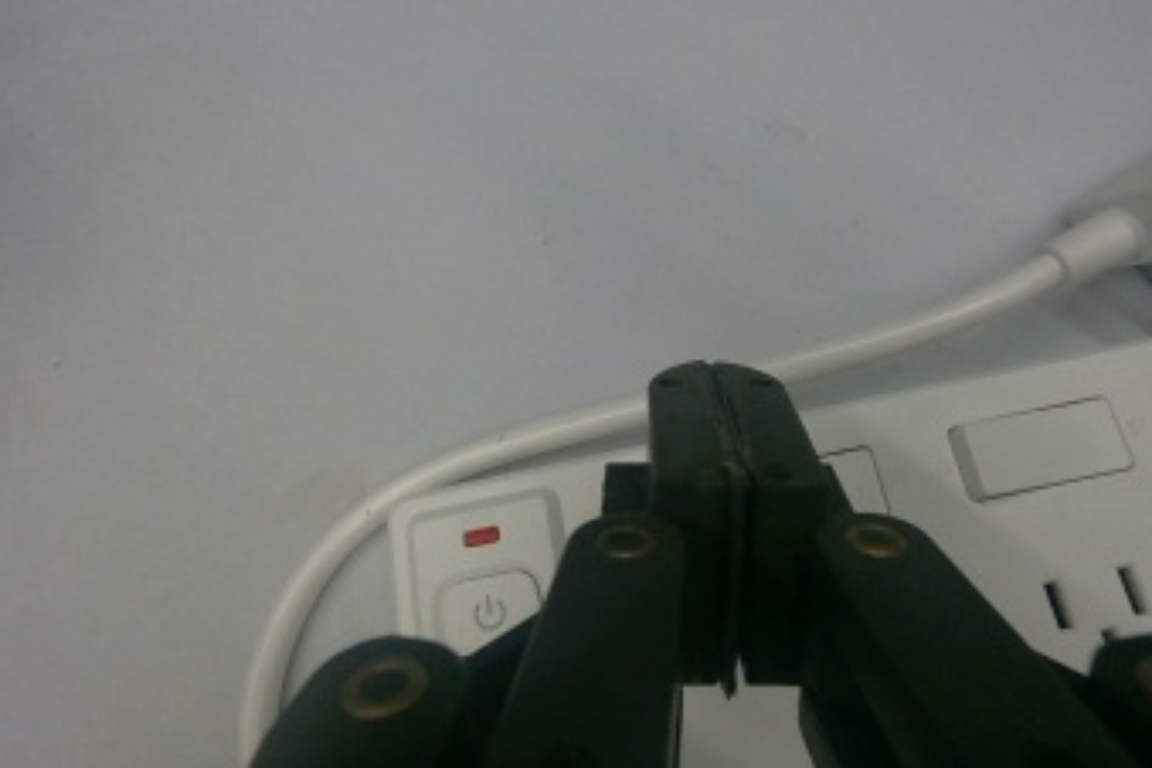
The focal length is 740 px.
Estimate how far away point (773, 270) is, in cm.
17.7
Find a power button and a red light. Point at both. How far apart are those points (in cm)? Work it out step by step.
Power button: pixel (487, 603), depth ≈ 13.4 cm
Red light: pixel (477, 538), depth ≈ 13.7 cm
Gap in the image plane ≈ 1.1 cm
Depth gap = 13.7 − 13.4 = 0.3 cm
Total distance = √(gap in the image plane² + depth gap²) = √(1.1² + 0.3²) = 1.1 cm
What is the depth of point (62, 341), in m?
0.193
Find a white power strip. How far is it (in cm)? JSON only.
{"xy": [1133, 480], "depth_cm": 12.9}
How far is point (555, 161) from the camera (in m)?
0.193
